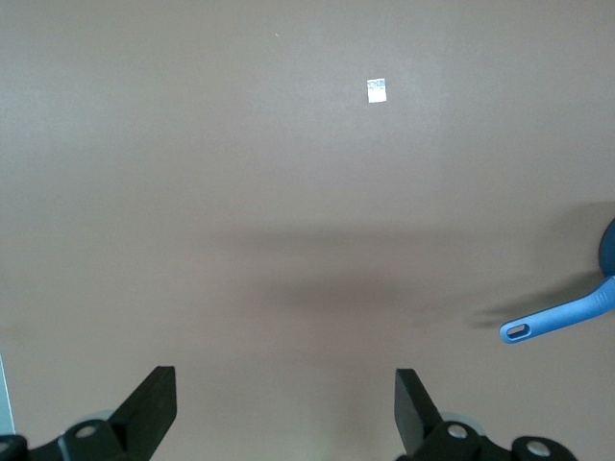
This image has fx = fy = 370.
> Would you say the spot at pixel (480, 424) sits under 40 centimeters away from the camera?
no
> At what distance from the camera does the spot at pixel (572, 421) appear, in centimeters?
~58.9 centimeters
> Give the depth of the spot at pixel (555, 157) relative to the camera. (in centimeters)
~51.1 centimeters
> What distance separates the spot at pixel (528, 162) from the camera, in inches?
~20.3 inches
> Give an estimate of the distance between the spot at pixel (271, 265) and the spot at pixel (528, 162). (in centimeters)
~40.1 centimeters
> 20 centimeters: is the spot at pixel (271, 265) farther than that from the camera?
yes
